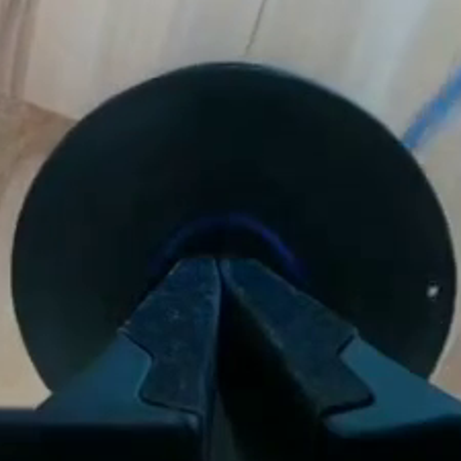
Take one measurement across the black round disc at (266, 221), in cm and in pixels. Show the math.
Physical size ≈ 7.9 cm
Edge pixels: (15, 233), (442, 214)
Size in the image = √((442 - 15)² + (233 - 214)²) = 427 px
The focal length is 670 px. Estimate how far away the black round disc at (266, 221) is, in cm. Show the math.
Distance = focal length × physical size / size in the image = 670 × 7.9 / 427 = 12.4 cm
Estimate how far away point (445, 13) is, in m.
0.120
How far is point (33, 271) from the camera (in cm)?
12.6
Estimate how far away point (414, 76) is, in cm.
12.2
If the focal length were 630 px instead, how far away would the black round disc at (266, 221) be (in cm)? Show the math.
Distance = focal length × physical size / size in the image = 630 × 7.9 / 427 = 11.7 cm
